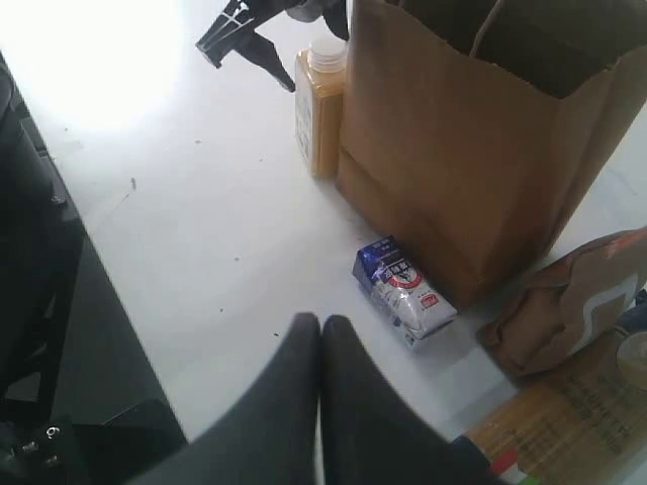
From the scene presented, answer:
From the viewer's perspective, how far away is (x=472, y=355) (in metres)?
0.47

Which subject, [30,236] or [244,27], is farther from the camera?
[30,236]

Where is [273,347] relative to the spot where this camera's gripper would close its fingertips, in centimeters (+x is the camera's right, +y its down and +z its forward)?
(-4.5, 8.8, 35.2)

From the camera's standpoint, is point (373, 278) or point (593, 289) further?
point (373, 278)

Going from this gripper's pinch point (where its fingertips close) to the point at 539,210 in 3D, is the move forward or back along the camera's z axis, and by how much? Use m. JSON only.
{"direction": "forward", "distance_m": 0.247}

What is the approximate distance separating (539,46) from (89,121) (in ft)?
1.83

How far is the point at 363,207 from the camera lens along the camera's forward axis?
0.56 metres

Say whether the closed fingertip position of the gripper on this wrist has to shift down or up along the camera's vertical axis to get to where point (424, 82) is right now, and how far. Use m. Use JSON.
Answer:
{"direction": "up", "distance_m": 0.133}

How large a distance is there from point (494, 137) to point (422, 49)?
81mm

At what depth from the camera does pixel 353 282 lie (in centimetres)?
51.7

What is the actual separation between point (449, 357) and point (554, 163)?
0.22 m

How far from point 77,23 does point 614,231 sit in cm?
85.4

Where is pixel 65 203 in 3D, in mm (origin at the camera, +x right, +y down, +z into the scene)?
(-299, -20, 585)

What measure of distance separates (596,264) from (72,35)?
82.2 centimetres

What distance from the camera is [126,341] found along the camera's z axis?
1.618ft

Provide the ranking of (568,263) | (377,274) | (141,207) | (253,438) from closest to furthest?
(253,438)
(568,263)
(377,274)
(141,207)

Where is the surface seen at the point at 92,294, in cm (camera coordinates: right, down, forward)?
(-24.7, 8.0, 54.0)

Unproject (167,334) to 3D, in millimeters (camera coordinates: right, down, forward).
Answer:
(-148, 110, 480)

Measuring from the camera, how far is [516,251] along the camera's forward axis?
16.14 inches

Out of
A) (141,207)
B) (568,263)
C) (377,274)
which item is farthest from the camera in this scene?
(141,207)

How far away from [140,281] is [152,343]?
7.4 centimetres

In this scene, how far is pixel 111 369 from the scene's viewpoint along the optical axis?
493mm

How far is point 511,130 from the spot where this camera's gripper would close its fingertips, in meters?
0.25

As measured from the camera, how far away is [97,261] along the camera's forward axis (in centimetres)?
54.4

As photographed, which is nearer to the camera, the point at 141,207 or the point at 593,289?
the point at 593,289

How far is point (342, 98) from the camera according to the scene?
526mm

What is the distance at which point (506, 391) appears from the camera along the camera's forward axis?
44.5 centimetres
